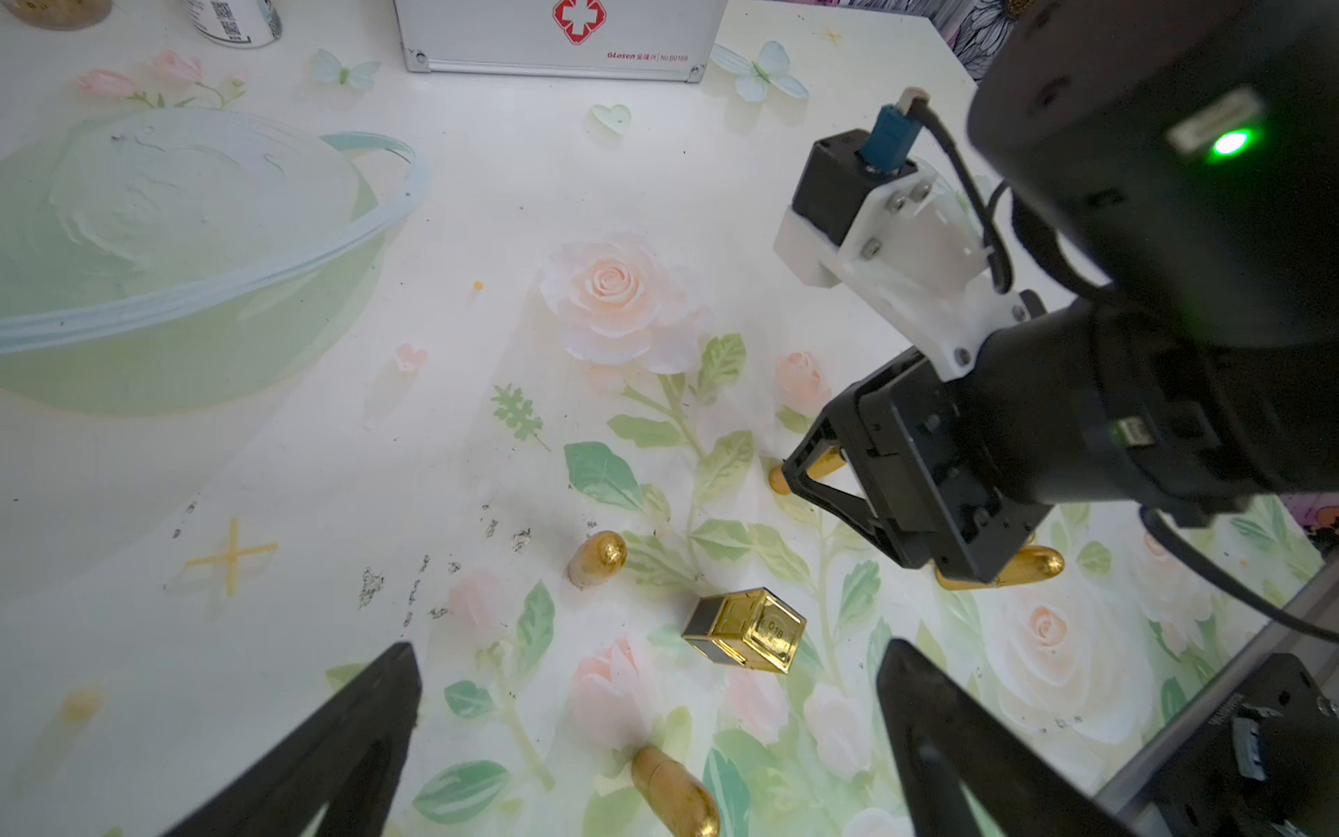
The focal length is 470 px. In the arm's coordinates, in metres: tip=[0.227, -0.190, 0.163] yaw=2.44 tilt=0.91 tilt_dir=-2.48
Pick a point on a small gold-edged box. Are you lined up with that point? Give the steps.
Small gold-edged box: at (746, 629)
Spot straight below the gripper: (574, 644)
Offset right in the image ≈ 0.062 m
Offset up in the image ≈ 0.006 m
Image right, in the arm's axes = (cos(yaw), sin(yaw)) = (cos(2.44), sin(2.44)) = (-0.764, 0.645)
Image up, in the arm's axes = (-sin(yaw), cos(yaw)) = (-0.645, -0.764)
Move = offset right × image right + offset up × image up = 0.062 × (-0.764, 0.645) + 0.006 × (-0.645, -0.764) = (-0.051, 0.035) m
New position = tip + move = (0.227, -0.190) + (-0.051, 0.035) = (0.176, -0.155) m
Length of the move = √((-0.051)² + 0.035²) = 0.062 m
Lined up (within 0.02 m)? 0.062 ≥ 0.02, so no
